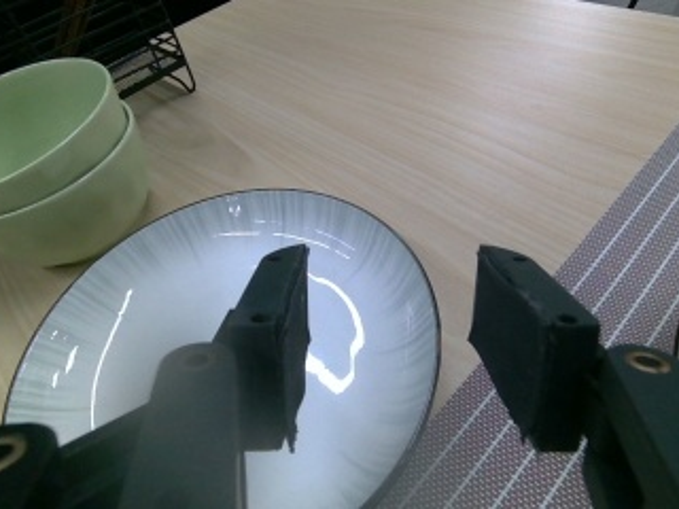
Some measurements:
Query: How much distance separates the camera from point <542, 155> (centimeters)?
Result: Somewhere near 29.2 centimeters.
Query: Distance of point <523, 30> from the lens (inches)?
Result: 15.9 inches or so.
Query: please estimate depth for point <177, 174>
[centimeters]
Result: Approximately 34.1 centimeters.
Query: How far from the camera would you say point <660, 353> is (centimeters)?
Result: It's about 6.7 centimeters away.
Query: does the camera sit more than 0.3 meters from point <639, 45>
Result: Yes
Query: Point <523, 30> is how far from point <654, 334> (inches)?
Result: Roughly 12.2 inches in a straight line.
